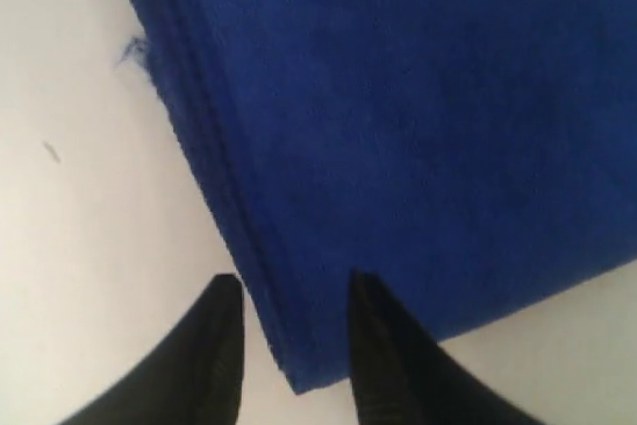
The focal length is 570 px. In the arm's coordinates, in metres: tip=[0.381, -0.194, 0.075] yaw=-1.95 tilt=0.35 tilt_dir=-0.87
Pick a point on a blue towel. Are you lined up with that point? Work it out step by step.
Blue towel: at (412, 96)
Where the gripper would land: (268, 268)
Error right in the picture ≈ 0.042 m
Error up in the picture ≈ 0.049 m
Picture right, in the arm's axes = (cos(yaw), sin(yaw)) = (cos(-1.95), sin(-1.95)) = (-0.370, -0.929)
Picture up, in the arm's axes = (-sin(yaw), cos(yaw)) = (0.929, -0.370)
Move = error right * picture right + error up * picture up = 0.042 * (-0.370, -0.929) + 0.049 * (0.929, -0.370) = (0.030, -0.057) m
Goal = tip + move = (0.381, -0.194) + (0.030, -0.057) = (0.411, -0.251) m
Length of the move = sqrt(0.030^2 + (-0.057)^2) = 0.064 m
Lined up (within 0.02 m)? 0.064 >= 0.02, so no
